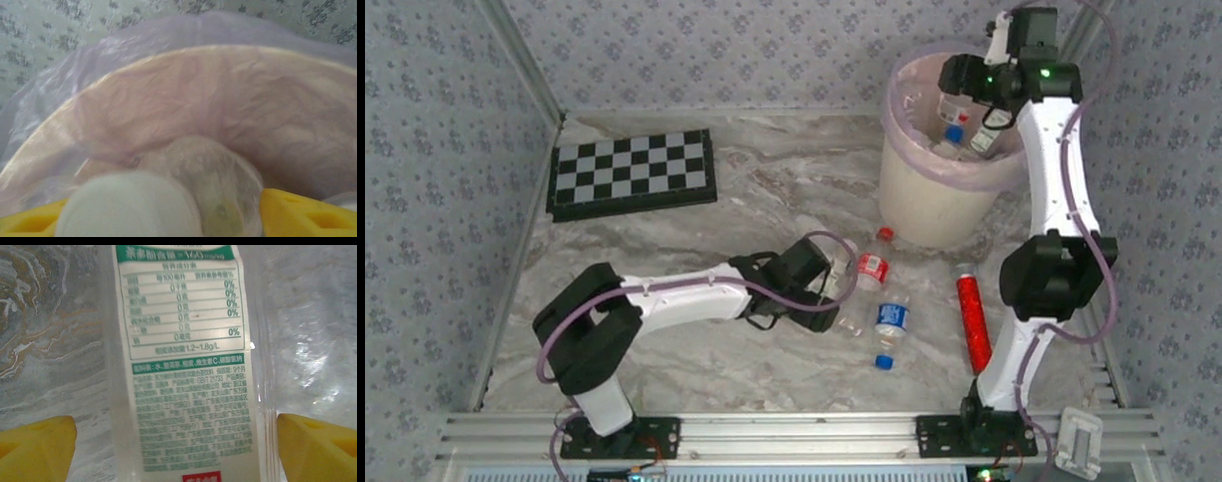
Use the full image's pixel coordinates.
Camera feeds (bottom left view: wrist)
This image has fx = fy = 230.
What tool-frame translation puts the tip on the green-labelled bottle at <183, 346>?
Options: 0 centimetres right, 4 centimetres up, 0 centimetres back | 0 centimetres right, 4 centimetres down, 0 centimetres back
0 centimetres right, 4 centimetres up, 0 centimetres back
